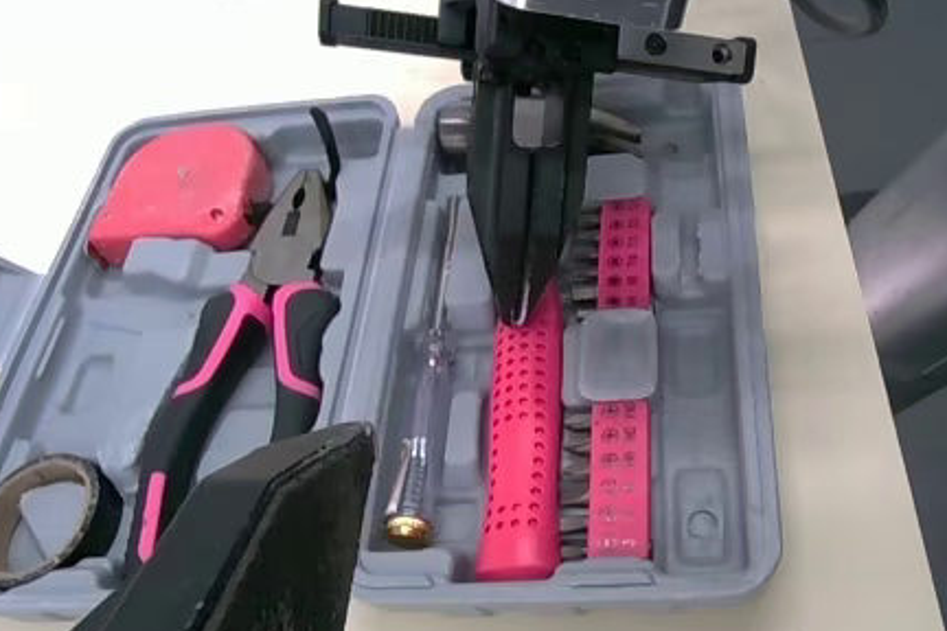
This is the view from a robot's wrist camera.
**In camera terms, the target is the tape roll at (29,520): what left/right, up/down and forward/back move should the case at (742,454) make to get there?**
left by 8.2 inches / down by 0.9 inches / forward by 0.8 inches

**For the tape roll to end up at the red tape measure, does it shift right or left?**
right

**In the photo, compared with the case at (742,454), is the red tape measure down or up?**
up

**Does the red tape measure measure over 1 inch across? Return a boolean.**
true

